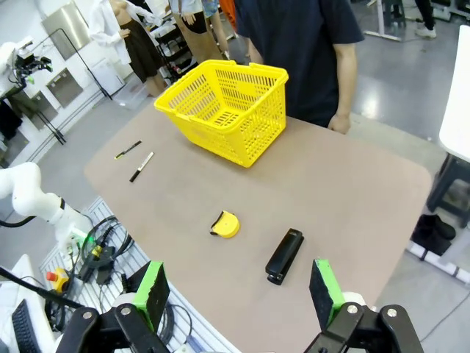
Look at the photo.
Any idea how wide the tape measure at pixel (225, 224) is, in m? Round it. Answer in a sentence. A gripper closing on the tape measure at pixel (225, 224) needs an opening of about 0.06 m.
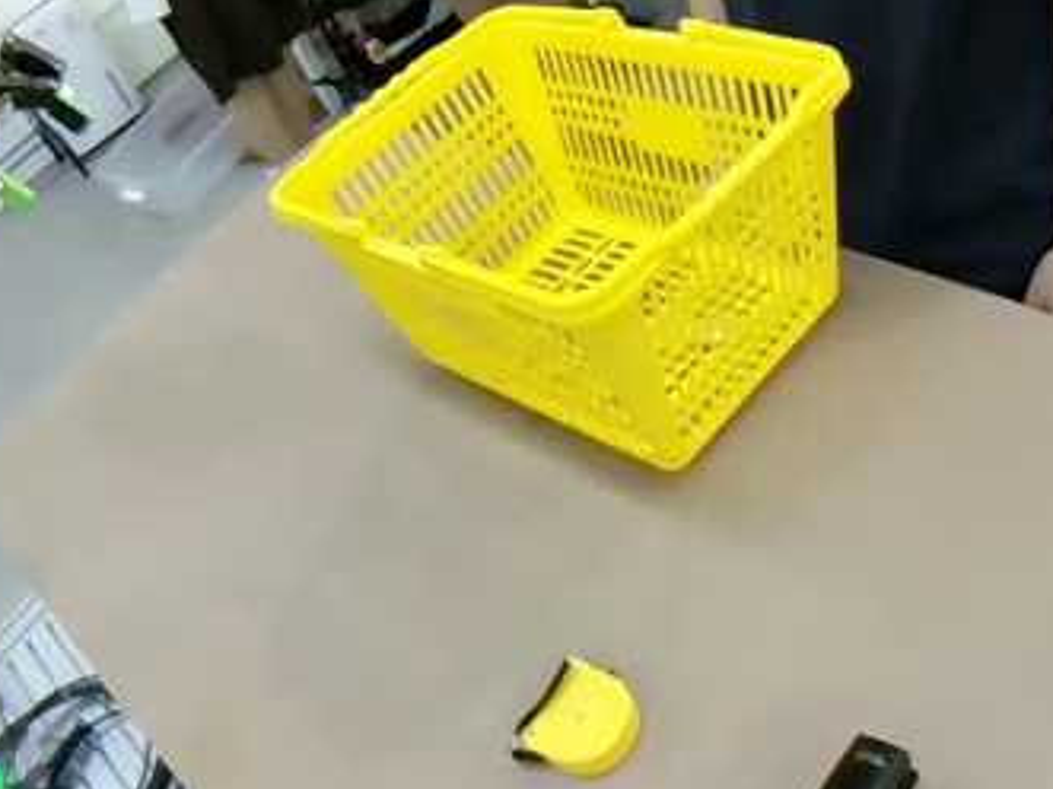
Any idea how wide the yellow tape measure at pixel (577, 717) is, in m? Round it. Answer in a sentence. A gripper closing on the yellow tape measure at pixel (577, 717) needs an opening of about 0.06 m.
